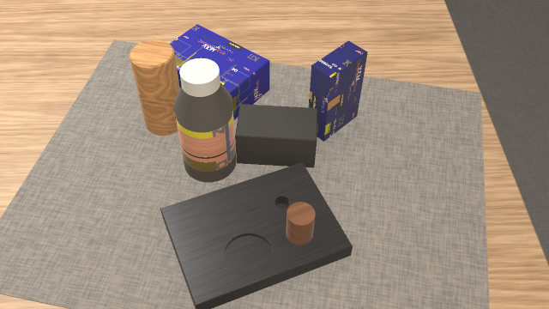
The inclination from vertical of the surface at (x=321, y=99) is 0 degrees.
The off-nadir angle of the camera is 41 degrees.
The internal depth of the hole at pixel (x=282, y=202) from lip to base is 1.0 centimeters.
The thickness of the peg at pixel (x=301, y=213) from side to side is 2.1 centimeters.
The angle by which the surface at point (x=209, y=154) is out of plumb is 0 degrees.
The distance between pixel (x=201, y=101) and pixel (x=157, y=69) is 6.4 centimeters.
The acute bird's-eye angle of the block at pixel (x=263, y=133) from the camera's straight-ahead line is 87 degrees.
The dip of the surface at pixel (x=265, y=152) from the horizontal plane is 90 degrees.
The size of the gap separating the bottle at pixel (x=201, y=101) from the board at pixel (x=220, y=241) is 1.9 centimeters.
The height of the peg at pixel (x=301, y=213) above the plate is 2.8 centimeters.
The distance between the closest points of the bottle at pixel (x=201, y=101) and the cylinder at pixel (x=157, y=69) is 2.6 centimeters.
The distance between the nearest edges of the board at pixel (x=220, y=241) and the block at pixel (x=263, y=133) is 0.5 centimeters.
